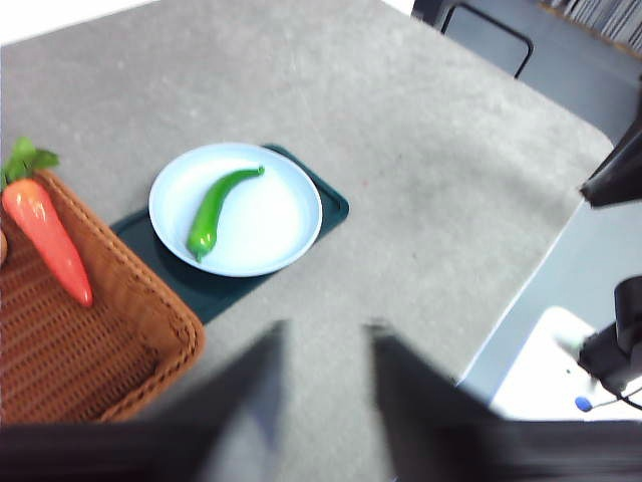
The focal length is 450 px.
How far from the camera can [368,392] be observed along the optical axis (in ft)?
1.55

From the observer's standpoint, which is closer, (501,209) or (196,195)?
(196,195)

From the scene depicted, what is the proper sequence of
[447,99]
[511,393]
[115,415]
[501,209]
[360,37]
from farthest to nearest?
[360,37], [447,99], [501,209], [511,393], [115,415]

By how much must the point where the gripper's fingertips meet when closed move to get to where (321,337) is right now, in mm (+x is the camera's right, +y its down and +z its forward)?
(-8, 78, 364)

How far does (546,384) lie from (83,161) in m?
0.61

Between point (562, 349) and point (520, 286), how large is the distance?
91 mm

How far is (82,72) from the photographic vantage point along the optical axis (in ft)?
2.21

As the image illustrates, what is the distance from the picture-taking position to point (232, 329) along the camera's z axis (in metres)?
0.48

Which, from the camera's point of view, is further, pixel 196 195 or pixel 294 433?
pixel 196 195

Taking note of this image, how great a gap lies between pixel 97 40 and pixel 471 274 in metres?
0.67

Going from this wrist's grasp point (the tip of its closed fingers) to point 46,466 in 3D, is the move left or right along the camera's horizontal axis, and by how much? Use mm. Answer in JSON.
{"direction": "left", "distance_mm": 32}

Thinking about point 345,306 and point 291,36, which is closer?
point 345,306

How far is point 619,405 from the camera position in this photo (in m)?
0.51

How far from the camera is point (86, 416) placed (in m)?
0.40

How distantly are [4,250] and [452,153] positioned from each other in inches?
23.89

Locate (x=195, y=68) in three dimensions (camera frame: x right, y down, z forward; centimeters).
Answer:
(-21.3, -27.6, 73.0)

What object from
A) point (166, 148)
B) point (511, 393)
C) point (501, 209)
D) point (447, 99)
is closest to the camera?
point (511, 393)

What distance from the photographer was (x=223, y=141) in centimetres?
64.9

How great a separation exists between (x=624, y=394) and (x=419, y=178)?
371 mm

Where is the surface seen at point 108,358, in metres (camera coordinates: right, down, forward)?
(-0.207, 0.110, 0.431)

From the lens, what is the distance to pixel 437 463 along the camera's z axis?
0.08 meters

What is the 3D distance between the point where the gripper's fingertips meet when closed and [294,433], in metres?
0.34

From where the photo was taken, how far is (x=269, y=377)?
0.342 ft

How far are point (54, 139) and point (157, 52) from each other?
239mm

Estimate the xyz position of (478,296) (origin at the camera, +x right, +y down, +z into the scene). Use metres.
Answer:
(0.189, 0.069, 0.573)

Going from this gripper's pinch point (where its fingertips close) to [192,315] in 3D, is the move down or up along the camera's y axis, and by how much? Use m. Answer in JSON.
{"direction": "down", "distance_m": 0.040}

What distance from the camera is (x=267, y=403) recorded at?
103 millimetres
